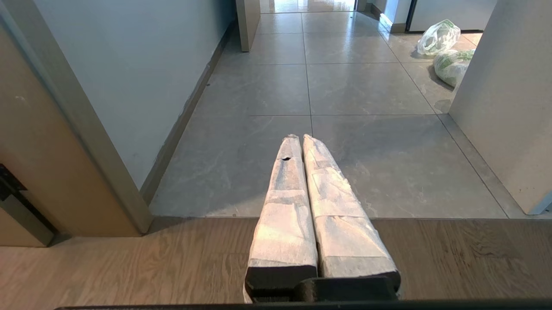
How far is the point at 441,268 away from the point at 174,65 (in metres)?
1.221

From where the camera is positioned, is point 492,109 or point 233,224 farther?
point 492,109

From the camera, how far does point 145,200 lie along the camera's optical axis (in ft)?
3.119

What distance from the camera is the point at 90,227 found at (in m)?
0.857

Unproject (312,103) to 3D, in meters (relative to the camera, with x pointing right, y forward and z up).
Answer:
(0.184, 1.449, 0.289)

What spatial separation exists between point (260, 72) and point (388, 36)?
3.700 ft

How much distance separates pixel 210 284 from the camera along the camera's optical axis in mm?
760

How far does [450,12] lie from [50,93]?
8.138 feet

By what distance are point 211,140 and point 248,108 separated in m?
0.291

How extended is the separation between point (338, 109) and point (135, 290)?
3.659ft

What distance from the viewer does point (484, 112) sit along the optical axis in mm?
1083

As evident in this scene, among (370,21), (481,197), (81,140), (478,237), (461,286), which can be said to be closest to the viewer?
(81,140)

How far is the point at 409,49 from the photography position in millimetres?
1952

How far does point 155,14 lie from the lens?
1.030 meters

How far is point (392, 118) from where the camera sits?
132.3 centimetres

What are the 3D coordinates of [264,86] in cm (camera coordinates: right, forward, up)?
(-6.7, 159.6, 41.4)

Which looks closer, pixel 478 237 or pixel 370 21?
pixel 478 237

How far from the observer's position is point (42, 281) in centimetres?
77.9

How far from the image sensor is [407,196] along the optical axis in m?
0.968

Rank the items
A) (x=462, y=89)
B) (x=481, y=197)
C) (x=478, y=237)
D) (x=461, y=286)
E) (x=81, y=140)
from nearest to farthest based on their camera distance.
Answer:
(x=81, y=140)
(x=461, y=286)
(x=478, y=237)
(x=481, y=197)
(x=462, y=89)

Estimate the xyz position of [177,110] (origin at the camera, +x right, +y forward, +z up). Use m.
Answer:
(-0.435, 1.244, 0.216)

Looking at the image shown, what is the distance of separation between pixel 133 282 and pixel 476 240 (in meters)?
0.993

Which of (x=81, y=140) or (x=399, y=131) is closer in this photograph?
(x=81, y=140)
